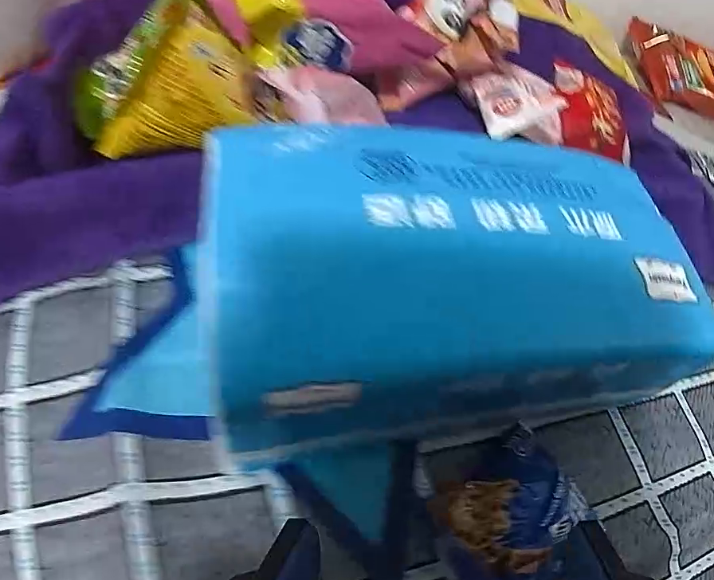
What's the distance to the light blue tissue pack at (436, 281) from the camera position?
11.0 cm
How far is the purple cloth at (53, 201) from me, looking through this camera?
13.9 cm
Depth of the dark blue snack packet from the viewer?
11.9 cm
